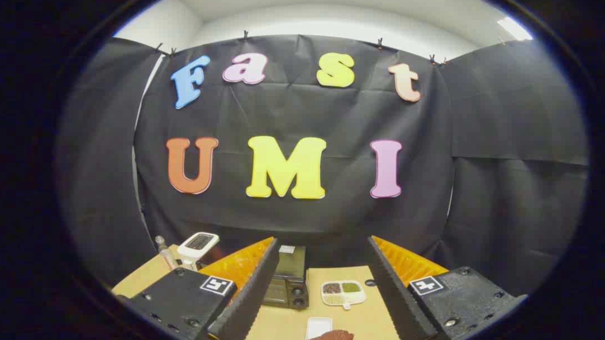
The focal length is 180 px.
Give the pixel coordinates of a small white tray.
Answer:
(317, 330)

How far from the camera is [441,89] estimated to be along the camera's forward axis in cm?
73.1

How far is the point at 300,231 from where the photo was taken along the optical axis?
0.776 metres

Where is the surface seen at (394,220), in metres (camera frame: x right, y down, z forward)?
(0.444, 0.286, 0.766)

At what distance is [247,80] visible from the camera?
2.539 feet

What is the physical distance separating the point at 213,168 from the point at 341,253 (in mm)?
769

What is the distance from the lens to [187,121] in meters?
0.779

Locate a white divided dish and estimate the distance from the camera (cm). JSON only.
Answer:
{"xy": [344, 292], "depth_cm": 49.9}

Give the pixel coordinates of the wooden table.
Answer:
[292,332]

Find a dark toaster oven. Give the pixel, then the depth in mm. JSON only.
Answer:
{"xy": [287, 283], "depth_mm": 384}

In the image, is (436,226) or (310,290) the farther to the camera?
(436,226)

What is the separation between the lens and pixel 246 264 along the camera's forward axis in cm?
10.2

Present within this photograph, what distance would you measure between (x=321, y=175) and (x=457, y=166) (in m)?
0.774

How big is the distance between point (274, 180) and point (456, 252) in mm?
1100

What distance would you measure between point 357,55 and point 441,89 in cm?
56.3

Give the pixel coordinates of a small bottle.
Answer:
[165, 253]

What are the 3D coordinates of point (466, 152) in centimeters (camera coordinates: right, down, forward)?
(86.0, -11.3, 65.1)

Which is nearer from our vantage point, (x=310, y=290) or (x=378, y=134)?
(x=310, y=290)

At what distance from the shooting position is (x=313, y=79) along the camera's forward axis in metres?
0.775

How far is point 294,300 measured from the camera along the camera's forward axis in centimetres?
36.9

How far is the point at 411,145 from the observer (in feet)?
2.459

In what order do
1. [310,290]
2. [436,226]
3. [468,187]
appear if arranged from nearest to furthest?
[310,290] < [468,187] < [436,226]
